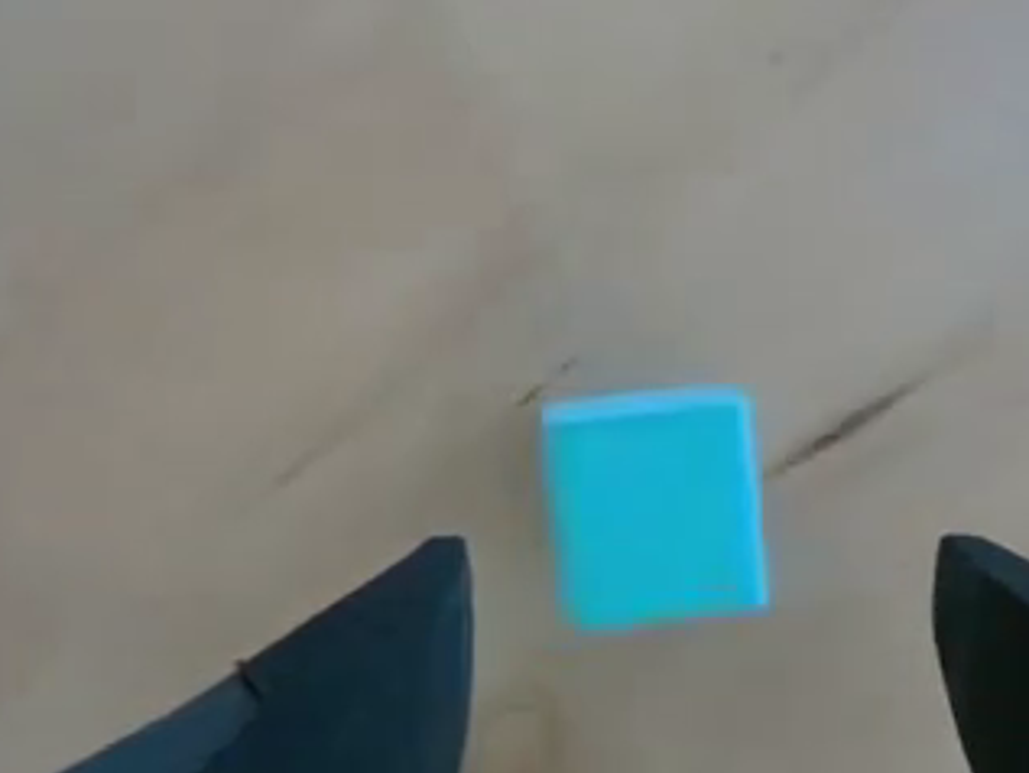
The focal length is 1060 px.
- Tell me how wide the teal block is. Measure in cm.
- Around 2.9 centimeters, I'd say.
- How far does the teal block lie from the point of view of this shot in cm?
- Maybe 15.0 centimeters.
